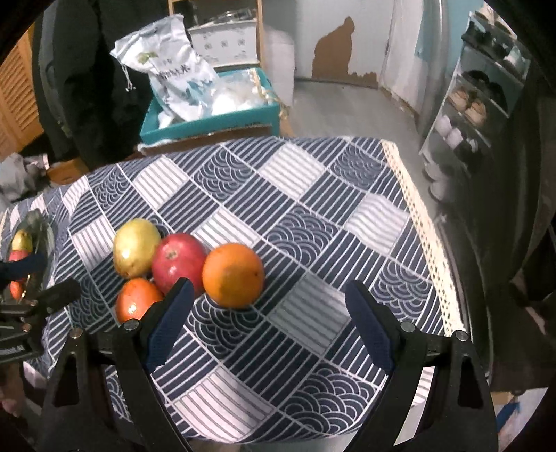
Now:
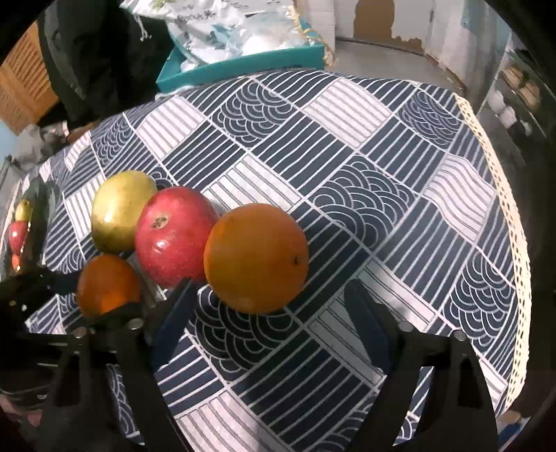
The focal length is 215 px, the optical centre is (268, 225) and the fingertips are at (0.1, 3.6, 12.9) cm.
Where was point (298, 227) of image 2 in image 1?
[257, 256]
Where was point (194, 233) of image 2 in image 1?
[194, 263]
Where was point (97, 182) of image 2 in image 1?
[100, 222]
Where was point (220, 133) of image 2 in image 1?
[200, 190]
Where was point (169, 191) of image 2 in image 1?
[175, 236]
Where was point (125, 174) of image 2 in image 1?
[134, 220]
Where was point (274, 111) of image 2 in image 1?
[238, 173]
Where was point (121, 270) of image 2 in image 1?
[149, 288]
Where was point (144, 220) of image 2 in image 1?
[159, 255]
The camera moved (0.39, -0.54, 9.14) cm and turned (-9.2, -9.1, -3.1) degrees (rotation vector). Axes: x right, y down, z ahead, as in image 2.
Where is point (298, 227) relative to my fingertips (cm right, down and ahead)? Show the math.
Same point in image 1: (257, 256)
Lens distortion: small
Corrected for the turn = (257, 256) rotated by (9.2, 9.1, 3.1) degrees = (291, 222)
Shift in x = 291 − 298 = -7 px, too small to triangulate
Depth by eye ≈ 12.2 cm
Right of the camera = (x − centre x) × depth ÷ focal length = (298 − 268) × 12.2 ÷ 215 = 1.7 cm
Down from the camera = (y − centre y) × depth ÷ focal length = (227 − 225) × 12.2 ÷ 215 = 0.1 cm
Offset = (right, down, depth) − fingertips = (1.7, 0.1, 12.2) − (0.1, 3.6, 12.9) = (1.6, -3.5, -0.7) cm
Between the fingers? no
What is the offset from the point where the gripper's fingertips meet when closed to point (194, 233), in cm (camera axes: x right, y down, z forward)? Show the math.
Same point in image 1: (194, 263)
Lens distortion: too large to triangulate
Depth by eye ≈ 12.5 cm
Right of the camera ≈ -4.5 cm
Down from the camera ≈ 0.5 cm
Offset = (right, down, depth) − fingertips = (-4.5, 0.5, 12.5) − (0.1, 3.6, 12.9) = (-4.6, -3.1, -0.4) cm
Between the fingers? no
